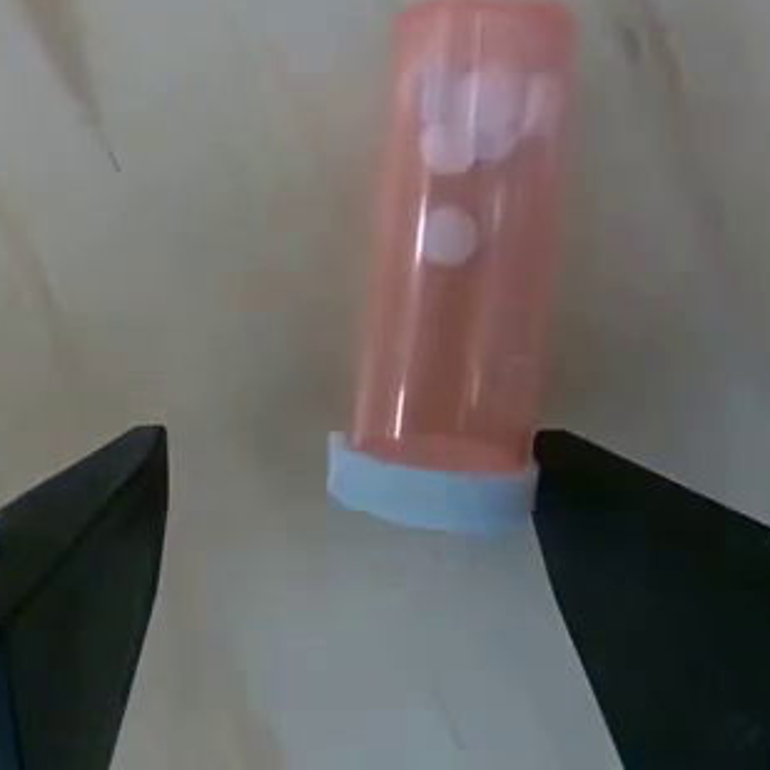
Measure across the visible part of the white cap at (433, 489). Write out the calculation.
Real span: about 2.7 cm
Opposite edges: (328, 473), (532, 505)
Apparent span = sqrt((532 - 328)^2 + (505 - 473)^2) = 206 px
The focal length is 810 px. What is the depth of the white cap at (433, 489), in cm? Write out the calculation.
Depth = focal length * real span / apparent span = 810 * 2.7 / 206 = 10.6 cm
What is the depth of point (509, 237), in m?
0.110
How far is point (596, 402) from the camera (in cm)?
12.1
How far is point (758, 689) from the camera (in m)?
0.065
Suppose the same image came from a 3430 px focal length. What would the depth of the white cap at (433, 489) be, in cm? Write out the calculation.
Depth = focal length * real span / apparent span = 3430 * 2.7 / 206 = 45.0 cm
